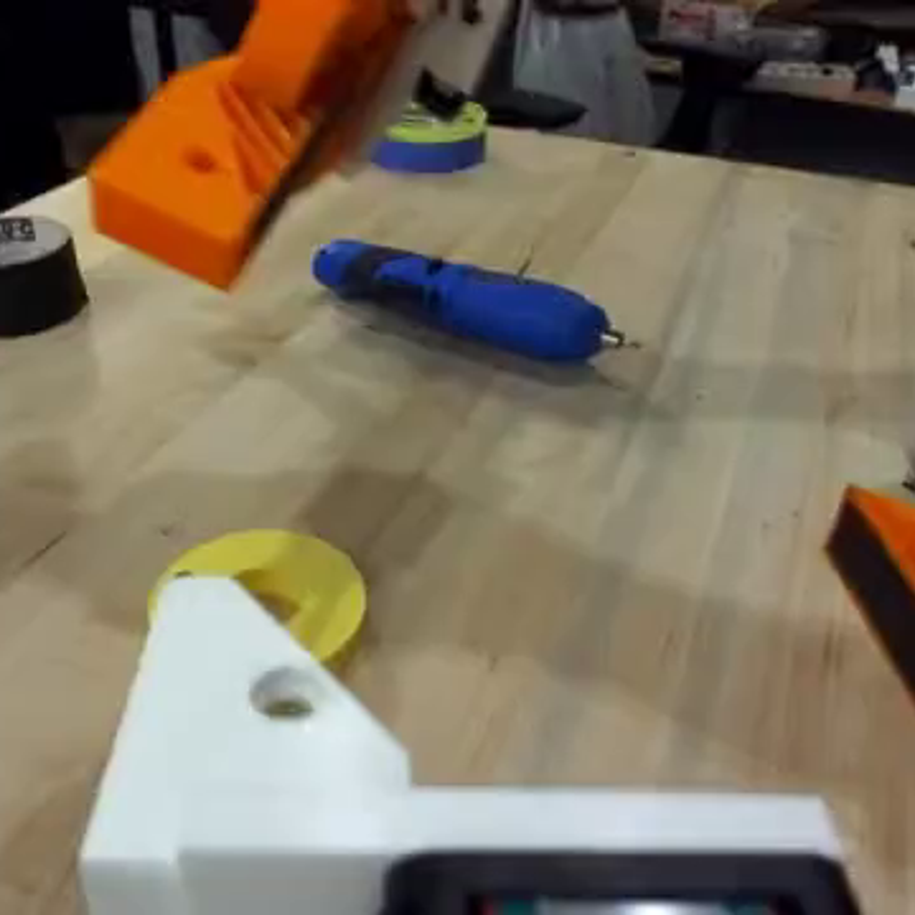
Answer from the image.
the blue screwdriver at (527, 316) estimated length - 214 millimeters
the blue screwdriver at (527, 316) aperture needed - 41 millimeters
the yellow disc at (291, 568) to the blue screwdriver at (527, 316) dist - 239 millimeters
